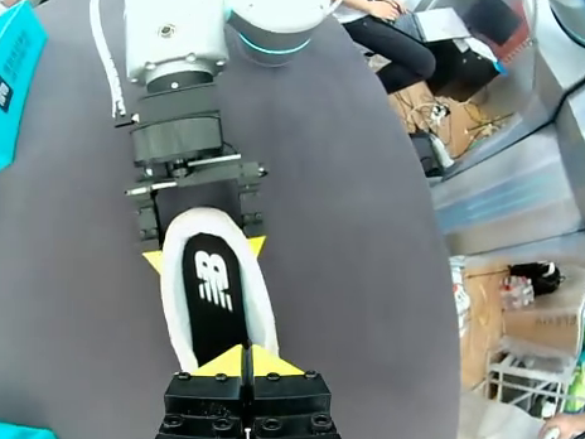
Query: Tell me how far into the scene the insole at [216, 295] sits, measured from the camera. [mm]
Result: 239
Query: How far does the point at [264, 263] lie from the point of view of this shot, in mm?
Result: 300
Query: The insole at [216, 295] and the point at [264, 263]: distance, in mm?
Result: 76
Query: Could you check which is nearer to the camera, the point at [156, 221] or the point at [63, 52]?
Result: point at [156, 221]
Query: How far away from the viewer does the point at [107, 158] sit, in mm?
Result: 280
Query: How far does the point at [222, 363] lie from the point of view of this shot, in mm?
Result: 90
